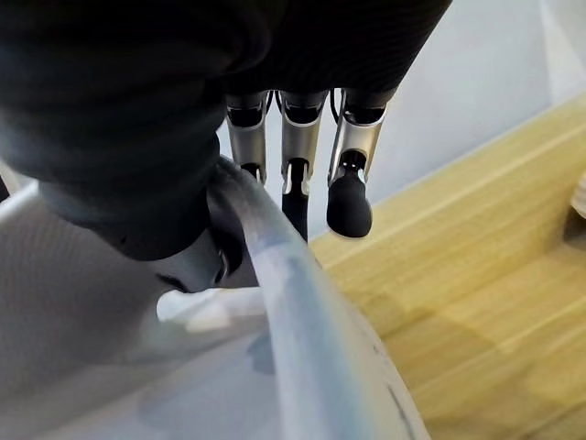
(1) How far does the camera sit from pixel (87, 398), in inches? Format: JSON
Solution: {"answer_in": 4.9}
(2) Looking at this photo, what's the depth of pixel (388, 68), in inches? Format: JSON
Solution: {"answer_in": 2.8}
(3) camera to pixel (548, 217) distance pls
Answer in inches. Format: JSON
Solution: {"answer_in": 5.6}
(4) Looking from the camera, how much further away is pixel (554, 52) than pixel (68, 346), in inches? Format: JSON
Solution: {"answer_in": 2.1}
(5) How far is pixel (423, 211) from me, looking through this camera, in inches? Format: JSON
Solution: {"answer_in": 6.3}
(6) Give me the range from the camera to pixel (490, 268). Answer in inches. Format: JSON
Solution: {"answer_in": 5.5}
